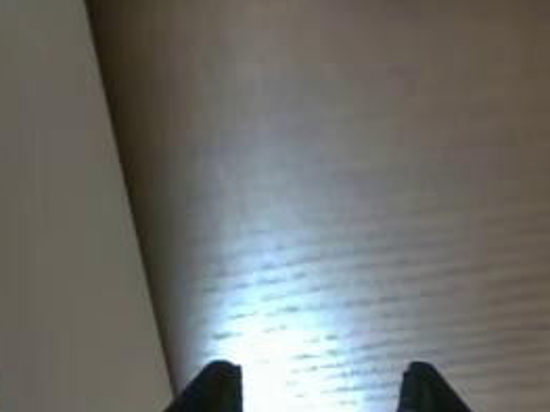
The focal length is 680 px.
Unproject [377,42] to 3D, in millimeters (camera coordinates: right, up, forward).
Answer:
(30, 47, 191)

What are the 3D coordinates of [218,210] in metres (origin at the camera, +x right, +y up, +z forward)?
(-0.017, -0.001, 0.208)

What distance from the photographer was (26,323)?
140 mm

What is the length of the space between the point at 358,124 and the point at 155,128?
0.06 m

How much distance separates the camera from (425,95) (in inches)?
7.68

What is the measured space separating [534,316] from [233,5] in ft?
0.44

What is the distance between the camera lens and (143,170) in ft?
0.67

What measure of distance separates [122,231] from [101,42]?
0.178ft

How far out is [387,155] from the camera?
0.20 m

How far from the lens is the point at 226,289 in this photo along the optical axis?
21.5 cm

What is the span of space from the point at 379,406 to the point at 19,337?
13.0cm

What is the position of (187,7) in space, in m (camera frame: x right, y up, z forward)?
(-0.024, 0.056, 0.190)

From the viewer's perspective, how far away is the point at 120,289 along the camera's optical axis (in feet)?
0.63

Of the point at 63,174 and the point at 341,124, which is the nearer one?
the point at 63,174

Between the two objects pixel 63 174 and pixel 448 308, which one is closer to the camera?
pixel 63 174

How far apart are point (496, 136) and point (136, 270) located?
11.5cm

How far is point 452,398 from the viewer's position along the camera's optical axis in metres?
0.08

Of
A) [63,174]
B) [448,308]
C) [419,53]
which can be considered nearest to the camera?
[63,174]

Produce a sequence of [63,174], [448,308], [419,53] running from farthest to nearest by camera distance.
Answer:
[448,308], [419,53], [63,174]

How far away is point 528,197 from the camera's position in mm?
203

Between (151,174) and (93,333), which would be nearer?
(93,333)

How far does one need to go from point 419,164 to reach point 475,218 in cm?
2.5

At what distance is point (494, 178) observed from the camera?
0.20 meters
